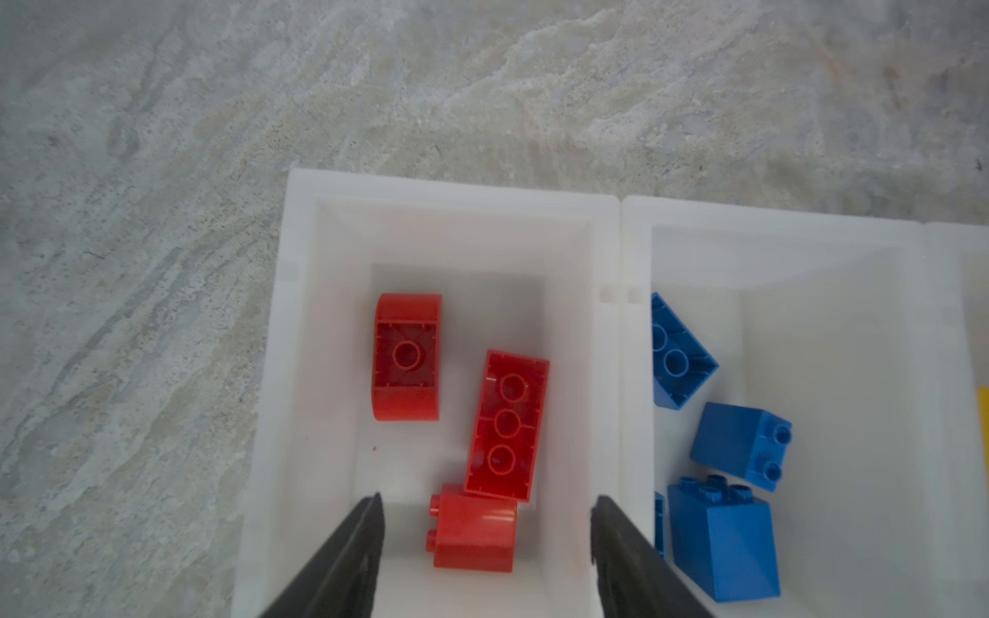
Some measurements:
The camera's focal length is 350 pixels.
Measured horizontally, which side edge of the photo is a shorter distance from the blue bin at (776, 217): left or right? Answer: Right.
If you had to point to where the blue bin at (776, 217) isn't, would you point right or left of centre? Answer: Left.
